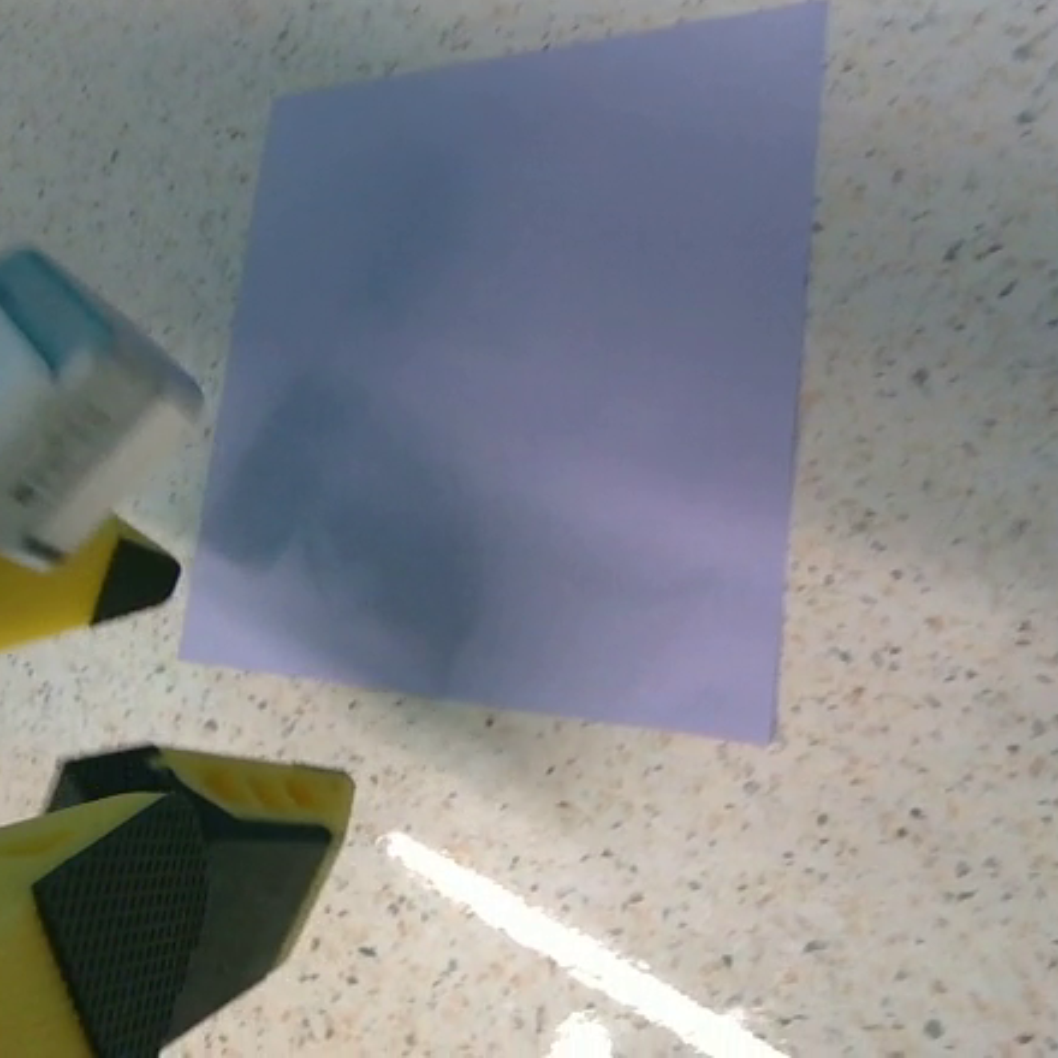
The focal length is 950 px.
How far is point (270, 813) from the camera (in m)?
0.177
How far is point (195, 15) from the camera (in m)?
0.355
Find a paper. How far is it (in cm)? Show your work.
Location: (501, 470)
Edges: (477, 701), (528, 56)
Apparent size = √((528 − 477)² + (701 − 56)²) = 647 px
Actual size ≈ 19.3 cm
Depth = focal length × actual size ÷ apparent size = 950 × 19.3 ÷ 647 = 28.3 cm
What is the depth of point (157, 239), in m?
0.340
